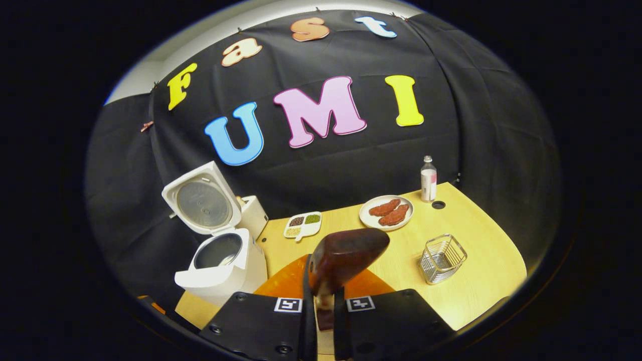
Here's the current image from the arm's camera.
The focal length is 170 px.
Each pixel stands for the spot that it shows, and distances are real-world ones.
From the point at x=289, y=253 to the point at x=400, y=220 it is 40.3 cm.
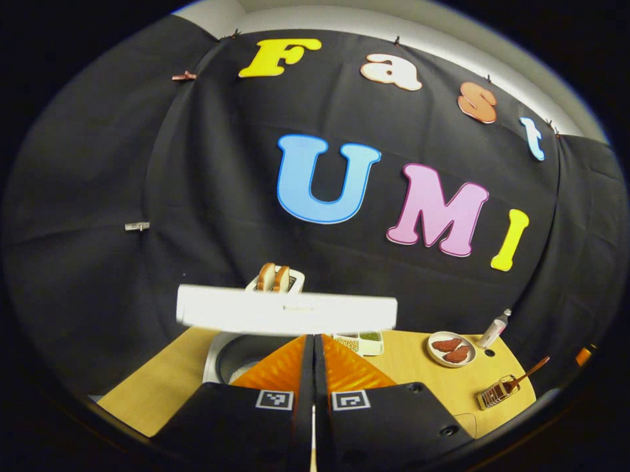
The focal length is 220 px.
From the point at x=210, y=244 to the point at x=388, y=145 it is 73.8 cm.
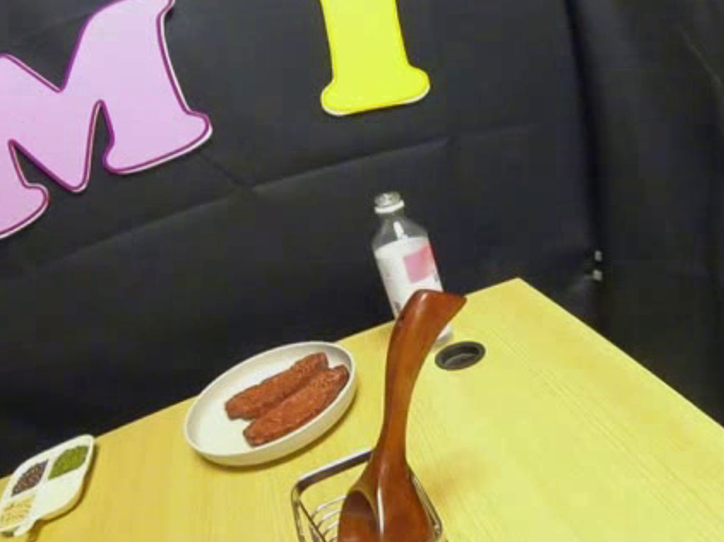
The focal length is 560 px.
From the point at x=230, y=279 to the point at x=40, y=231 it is 30.2 cm.
